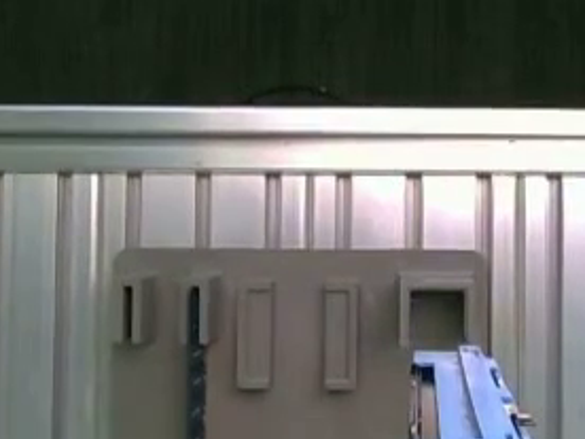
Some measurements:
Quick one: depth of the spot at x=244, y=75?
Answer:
127.4 cm
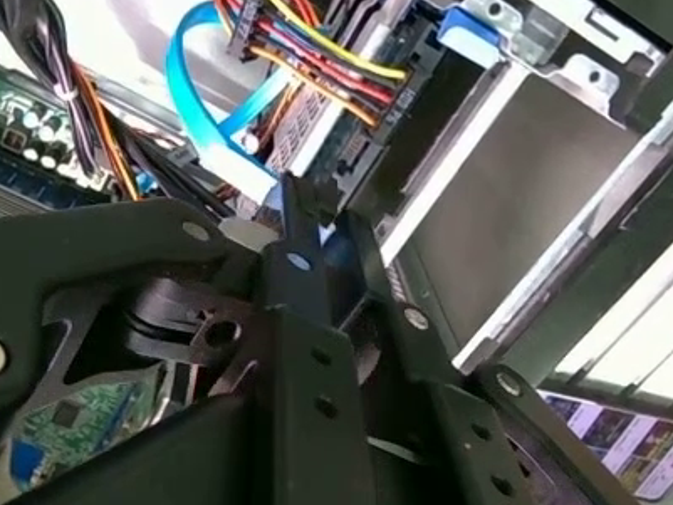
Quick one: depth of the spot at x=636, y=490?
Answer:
49.6 cm
